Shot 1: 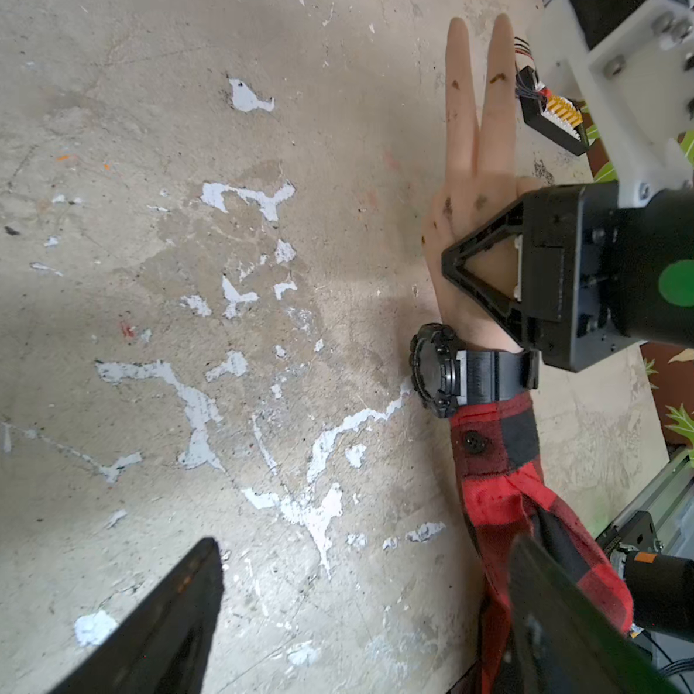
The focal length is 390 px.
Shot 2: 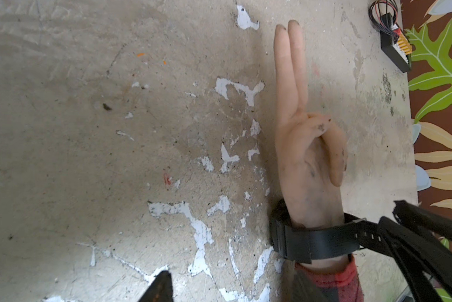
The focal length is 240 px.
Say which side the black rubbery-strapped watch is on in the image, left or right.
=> right
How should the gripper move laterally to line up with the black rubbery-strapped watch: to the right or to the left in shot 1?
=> right
